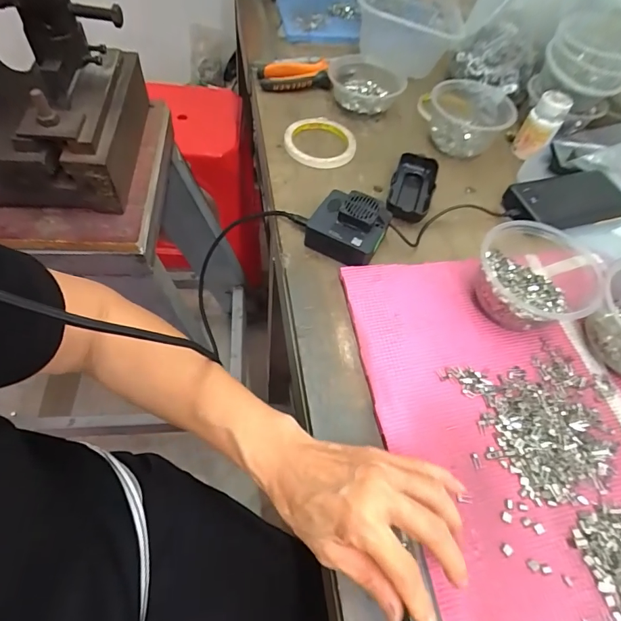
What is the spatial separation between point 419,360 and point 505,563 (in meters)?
0.170

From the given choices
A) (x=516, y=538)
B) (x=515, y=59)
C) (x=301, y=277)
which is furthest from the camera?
(x=515, y=59)

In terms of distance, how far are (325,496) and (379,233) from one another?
282 mm

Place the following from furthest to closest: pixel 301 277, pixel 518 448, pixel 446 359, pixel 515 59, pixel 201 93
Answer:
pixel 201 93, pixel 515 59, pixel 301 277, pixel 446 359, pixel 518 448

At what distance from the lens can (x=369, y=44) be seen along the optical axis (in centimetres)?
69.3

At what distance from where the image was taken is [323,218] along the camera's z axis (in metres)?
0.450

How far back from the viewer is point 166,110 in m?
0.645

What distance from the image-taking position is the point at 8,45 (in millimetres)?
481

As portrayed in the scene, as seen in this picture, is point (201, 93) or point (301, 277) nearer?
point (301, 277)

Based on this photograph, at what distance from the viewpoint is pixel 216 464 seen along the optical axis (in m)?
0.877

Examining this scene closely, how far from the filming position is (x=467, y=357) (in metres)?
0.398

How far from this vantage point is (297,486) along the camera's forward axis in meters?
0.275

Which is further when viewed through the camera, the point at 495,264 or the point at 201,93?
the point at 201,93

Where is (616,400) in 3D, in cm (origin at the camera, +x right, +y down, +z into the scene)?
(28.9, 8.5, 38.7)

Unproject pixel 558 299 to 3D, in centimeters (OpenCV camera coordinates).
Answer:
(25.4, -1.1, 41.9)

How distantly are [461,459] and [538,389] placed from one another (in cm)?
10.8

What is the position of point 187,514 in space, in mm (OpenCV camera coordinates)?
(-138, 228, 458)

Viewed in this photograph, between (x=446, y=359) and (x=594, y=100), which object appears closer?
(x=446, y=359)

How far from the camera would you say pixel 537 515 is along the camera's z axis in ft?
1.066

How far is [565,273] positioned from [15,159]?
0.621m

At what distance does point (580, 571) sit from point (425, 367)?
18.8 centimetres

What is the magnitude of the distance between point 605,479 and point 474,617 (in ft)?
0.531

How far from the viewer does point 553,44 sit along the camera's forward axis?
545 mm
